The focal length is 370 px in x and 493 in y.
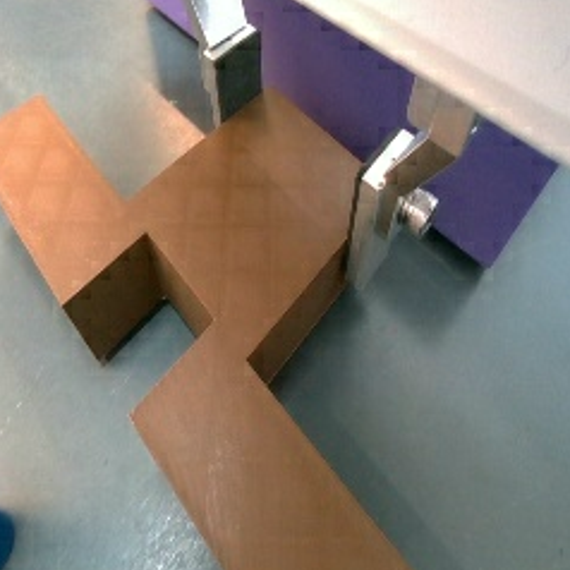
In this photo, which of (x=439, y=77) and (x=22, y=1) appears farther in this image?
(x=22, y=1)

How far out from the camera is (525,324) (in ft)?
0.502

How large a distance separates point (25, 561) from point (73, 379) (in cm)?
4.3

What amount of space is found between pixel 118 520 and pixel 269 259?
7.9cm

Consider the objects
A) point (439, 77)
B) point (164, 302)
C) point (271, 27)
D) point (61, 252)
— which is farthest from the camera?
point (271, 27)

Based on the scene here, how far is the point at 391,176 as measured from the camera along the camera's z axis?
10.8 cm

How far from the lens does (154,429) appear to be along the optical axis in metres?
0.100

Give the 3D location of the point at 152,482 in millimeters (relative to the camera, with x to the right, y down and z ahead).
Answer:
(-44, 49, 121)

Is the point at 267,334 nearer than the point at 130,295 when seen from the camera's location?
Yes

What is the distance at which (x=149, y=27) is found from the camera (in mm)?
224

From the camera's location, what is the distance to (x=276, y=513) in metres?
0.093

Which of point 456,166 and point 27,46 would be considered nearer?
point 456,166

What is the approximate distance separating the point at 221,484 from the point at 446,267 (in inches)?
4.64

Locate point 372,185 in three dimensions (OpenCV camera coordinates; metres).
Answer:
(0.025, -0.022, 0.108)

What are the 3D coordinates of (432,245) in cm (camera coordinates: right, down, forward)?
(6.5, -1.3, 16.7)

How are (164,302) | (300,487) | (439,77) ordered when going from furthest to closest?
(164,302) > (300,487) > (439,77)

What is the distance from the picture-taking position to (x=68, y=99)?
0.637ft

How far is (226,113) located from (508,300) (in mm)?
132

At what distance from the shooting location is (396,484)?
12.5 cm

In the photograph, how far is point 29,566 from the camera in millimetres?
110

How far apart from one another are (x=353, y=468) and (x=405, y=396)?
29mm

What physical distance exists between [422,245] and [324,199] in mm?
56

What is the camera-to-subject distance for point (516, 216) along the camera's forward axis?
0.443 feet
